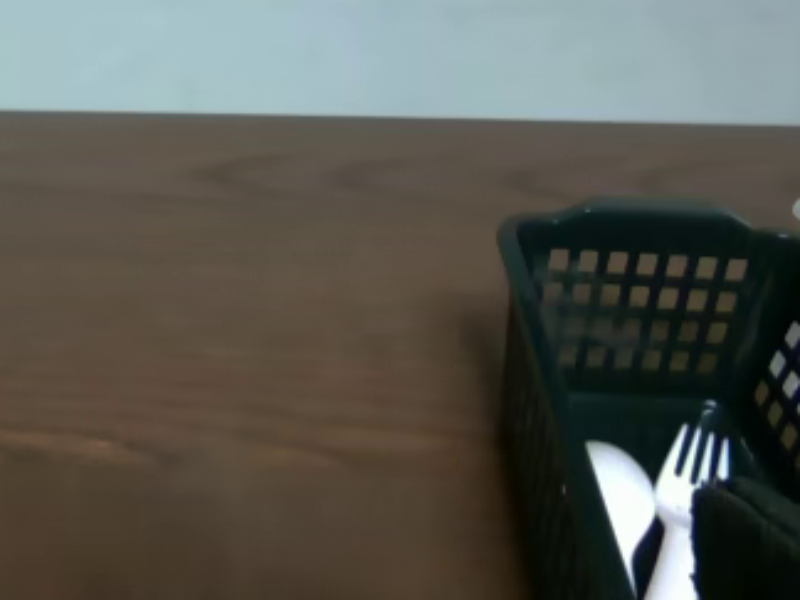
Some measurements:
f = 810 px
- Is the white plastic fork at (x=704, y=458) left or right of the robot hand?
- Should be right.
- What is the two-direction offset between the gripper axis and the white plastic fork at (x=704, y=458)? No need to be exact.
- Move the gripper 16 centimetres to the right and 15 centimetres down.
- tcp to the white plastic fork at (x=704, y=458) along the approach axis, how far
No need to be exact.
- 18 centimetres in the pointing direction.
